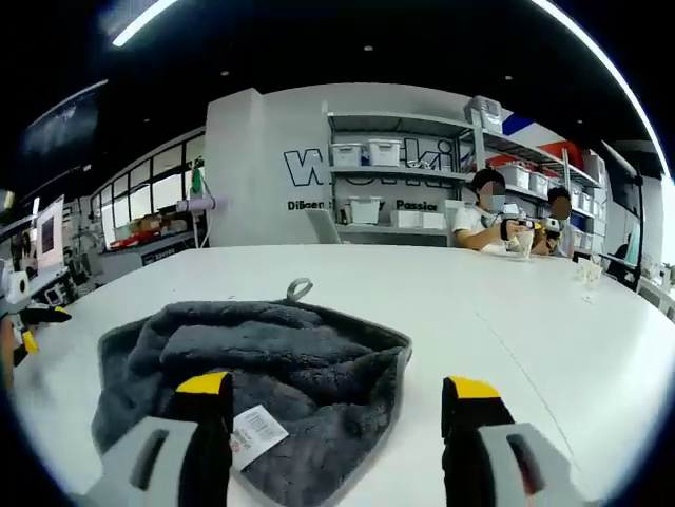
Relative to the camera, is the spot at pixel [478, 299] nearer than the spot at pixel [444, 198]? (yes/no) Yes.
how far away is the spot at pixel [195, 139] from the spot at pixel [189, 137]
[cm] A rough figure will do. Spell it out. Seventeen centimetres.
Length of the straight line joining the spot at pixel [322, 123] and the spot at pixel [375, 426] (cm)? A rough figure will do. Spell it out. Two hundred seventy-nine centimetres.
